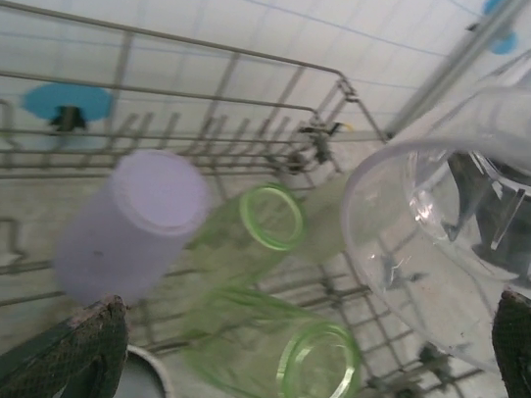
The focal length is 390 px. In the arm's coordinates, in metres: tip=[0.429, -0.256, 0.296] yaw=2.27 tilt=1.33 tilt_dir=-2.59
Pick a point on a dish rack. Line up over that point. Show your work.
Dish rack: at (47, 171)
Where the gripper would land: below the picture
Offset right in the picture: about -0.153 m
Offset up in the picture: about 0.245 m
Picture right, in the arm's axes = (cos(yaw), sin(yaw)) = (cos(2.27), sin(2.27)) = (-0.644, 0.765)
Picture up, in the arm's axes = (-sin(yaw), cos(yaw)) = (-0.765, -0.644)
Move = offset right * picture right + offset up * picture up = -0.153 * (-0.644, 0.765) + 0.245 * (-0.765, -0.644) = (-0.089, -0.275) m
Target = tip + move = (0.429, -0.256) + (-0.089, -0.275) = (0.340, -0.531) m
Distance to move = sqrt((-0.089)^2 + (-0.275)^2) = 0.289 m
Already lined up (within 0.02 m)? 0.289 >= 0.02, so no
